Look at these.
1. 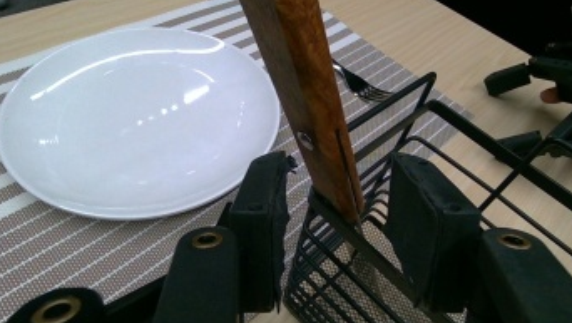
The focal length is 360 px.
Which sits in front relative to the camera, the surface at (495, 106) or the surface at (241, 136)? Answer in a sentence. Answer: The nearer one is the surface at (241, 136).
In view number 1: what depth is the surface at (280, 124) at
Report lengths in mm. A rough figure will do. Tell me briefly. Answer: Close to 314 millimetres.
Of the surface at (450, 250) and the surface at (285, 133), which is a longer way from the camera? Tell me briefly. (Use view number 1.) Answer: The surface at (285, 133).
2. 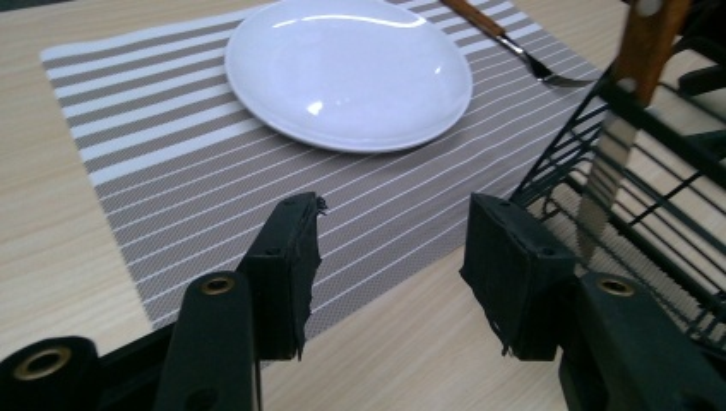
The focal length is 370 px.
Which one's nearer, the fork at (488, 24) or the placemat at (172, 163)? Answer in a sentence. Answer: The placemat sits closer.
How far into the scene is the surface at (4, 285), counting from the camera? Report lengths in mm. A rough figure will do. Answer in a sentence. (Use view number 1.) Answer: The camera is 216 millimetres from the surface at (4, 285).
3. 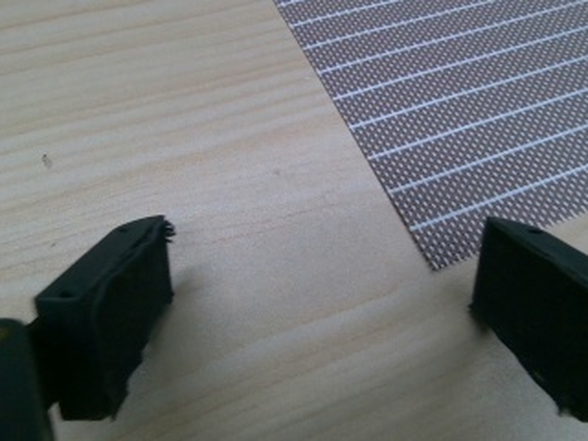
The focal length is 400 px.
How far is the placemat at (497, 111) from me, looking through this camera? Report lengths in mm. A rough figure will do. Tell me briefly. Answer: About 128 millimetres from the camera.
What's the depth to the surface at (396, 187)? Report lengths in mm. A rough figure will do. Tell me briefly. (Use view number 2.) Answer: 261 millimetres from the camera.
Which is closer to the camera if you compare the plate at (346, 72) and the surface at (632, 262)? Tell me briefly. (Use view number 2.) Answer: Going with the surface at (632, 262).
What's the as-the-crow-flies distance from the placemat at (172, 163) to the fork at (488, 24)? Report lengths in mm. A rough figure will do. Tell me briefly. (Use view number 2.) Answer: Close to 330 millimetres.
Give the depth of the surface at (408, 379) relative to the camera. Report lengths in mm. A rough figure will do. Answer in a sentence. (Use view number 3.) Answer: The surface at (408, 379) sits about 93 millimetres away.
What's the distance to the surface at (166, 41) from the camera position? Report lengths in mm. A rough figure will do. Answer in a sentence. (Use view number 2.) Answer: The depth is 315 millimetres.
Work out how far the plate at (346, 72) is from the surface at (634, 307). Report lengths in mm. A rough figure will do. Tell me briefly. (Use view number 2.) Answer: Estimated: 291 millimetres.
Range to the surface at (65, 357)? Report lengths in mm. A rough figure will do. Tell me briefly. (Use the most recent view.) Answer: Somewhere near 61 millimetres.
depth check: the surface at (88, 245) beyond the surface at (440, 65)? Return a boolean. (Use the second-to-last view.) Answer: false
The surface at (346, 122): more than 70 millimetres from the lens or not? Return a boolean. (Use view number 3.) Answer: true
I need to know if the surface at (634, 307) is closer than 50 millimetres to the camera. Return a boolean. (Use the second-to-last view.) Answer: false
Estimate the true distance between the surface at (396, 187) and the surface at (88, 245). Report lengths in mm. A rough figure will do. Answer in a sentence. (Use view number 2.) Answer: My estimate is 190 millimetres.
